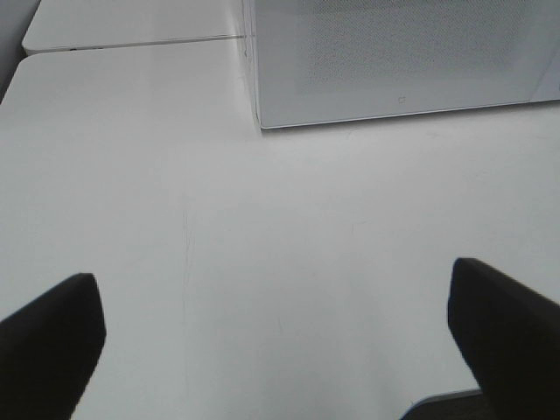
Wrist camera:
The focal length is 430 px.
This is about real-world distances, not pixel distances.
(1) dist the point at <545, 254> to the point at <230, 325>?
Solution: About 11.5 inches, straight-line.
(2) Checking: how far is the point at <230, 325> from my camera right now?
Solution: 14.4 inches, roughly.
(3) Estimate how far from the lens the point at <345, 278> is.
Solution: Approximately 15.4 inches.
(4) Please determine whether the point at <545, 254> is closer to the camera than the point at <528, 101>. True or false?
Solution: true
